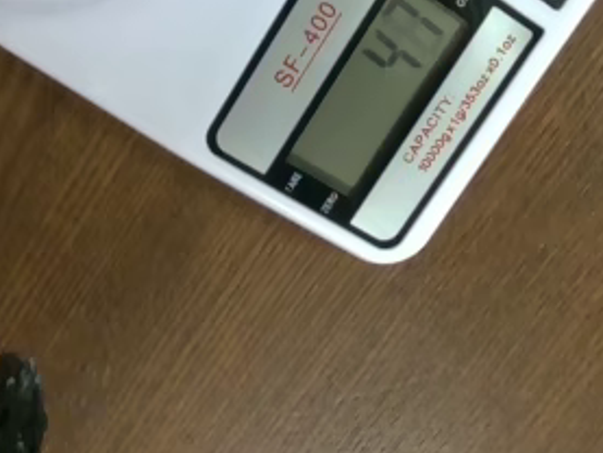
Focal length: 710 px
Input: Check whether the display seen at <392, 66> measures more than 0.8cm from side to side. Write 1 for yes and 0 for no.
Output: 1
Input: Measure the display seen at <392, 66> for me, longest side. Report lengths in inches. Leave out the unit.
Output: 2.0
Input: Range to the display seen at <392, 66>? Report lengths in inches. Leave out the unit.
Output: 6.7
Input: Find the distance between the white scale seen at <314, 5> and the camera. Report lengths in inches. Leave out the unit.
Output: 6.5
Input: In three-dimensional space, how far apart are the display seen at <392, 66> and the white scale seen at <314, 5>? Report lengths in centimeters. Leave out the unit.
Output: 2.4
